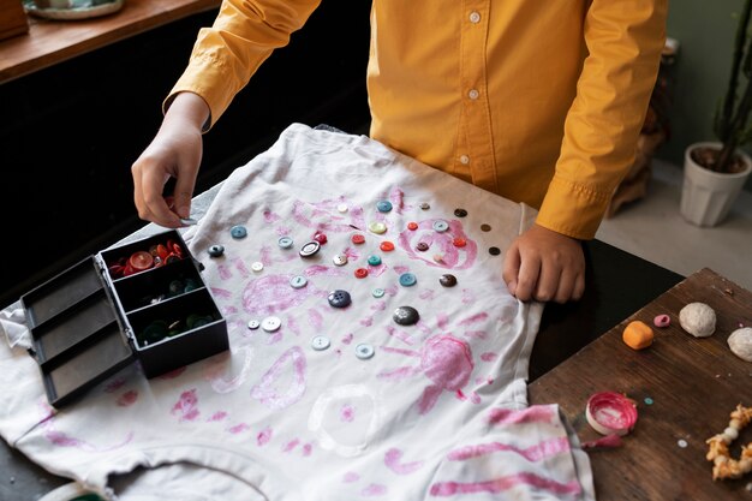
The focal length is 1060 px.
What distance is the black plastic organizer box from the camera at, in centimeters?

91.1

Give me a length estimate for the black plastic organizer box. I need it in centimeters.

16.5

